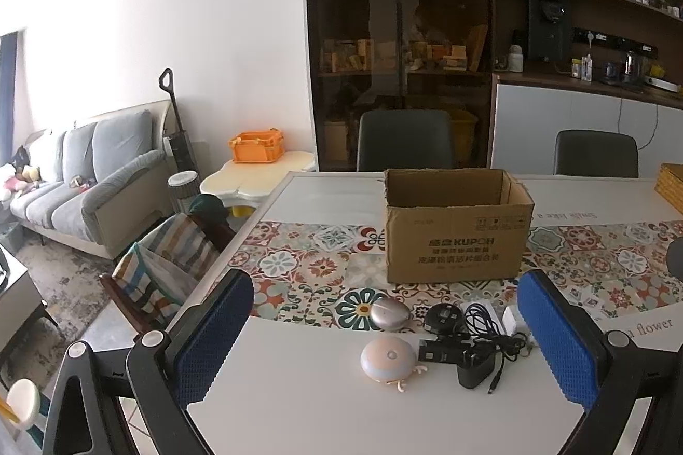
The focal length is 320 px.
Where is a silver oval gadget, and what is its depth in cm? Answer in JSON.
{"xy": [390, 314], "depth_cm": 42.8}
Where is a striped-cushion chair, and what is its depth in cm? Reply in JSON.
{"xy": [166, 270], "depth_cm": 50.5}
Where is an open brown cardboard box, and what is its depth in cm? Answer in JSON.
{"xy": [456, 225], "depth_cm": 46.2}
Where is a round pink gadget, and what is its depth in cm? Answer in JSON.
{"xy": [387, 358], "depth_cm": 35.2}
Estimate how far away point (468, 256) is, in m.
0.49
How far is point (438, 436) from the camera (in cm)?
27.5
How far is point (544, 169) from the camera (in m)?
1.35
